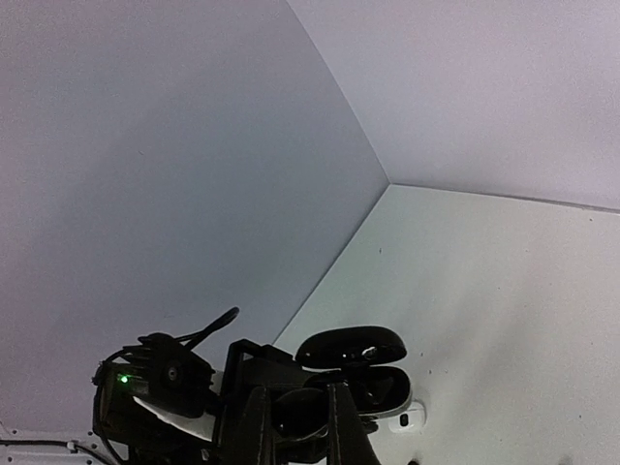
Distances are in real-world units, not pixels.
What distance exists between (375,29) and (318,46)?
147 millimetres

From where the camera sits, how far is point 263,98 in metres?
0.567

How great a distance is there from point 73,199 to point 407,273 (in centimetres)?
58.1

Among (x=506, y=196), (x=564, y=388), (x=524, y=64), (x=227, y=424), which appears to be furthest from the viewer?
(x=506, y=196)

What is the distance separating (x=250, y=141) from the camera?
56.6cm

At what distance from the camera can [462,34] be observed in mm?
414

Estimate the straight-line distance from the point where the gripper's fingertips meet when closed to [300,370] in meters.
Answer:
0.098

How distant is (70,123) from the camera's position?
37.2 cm

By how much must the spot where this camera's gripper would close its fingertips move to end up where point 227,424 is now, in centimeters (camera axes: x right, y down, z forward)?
(-4.9, 7.2, 9.5)

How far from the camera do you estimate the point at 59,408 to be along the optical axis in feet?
1.314

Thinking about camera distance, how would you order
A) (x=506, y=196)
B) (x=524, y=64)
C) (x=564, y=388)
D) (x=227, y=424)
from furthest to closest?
1. (x=506, y=196)
2. (x=524, y=64)
3. (x=564, y=388)
4. (x=227, y=424)

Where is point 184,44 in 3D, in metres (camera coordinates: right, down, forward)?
(-0.191, -0.305, 0.455)

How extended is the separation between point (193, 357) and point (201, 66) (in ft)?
1.557

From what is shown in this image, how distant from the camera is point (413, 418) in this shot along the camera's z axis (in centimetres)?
40.1

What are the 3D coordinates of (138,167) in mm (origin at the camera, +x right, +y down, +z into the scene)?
(-247, -99, 450)

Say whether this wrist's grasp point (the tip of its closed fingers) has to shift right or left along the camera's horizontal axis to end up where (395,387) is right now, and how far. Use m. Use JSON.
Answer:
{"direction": "right", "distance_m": 0.043}

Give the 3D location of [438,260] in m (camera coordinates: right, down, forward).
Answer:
(0.254, 0.051, 0.591)

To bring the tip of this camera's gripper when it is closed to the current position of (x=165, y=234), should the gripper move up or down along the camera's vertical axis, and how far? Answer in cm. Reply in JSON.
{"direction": "up", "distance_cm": 4.9}

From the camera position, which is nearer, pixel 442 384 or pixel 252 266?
pixel 442 384

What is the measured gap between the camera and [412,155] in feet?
2.326

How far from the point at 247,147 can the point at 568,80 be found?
54.0 cm

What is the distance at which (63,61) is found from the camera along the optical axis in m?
0.343

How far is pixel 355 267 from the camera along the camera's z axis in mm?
697

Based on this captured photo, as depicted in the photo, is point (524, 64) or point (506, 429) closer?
point (506, 429)

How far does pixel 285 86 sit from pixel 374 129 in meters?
0.237

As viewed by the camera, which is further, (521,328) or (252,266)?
(252,266)

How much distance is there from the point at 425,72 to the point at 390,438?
0.602 m
